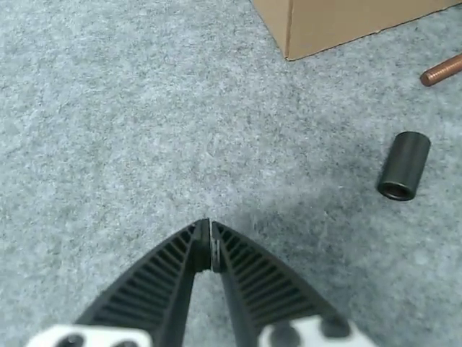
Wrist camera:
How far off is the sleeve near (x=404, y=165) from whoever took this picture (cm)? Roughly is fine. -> 15 centimetres
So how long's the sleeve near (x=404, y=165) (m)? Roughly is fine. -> 0.03 metres
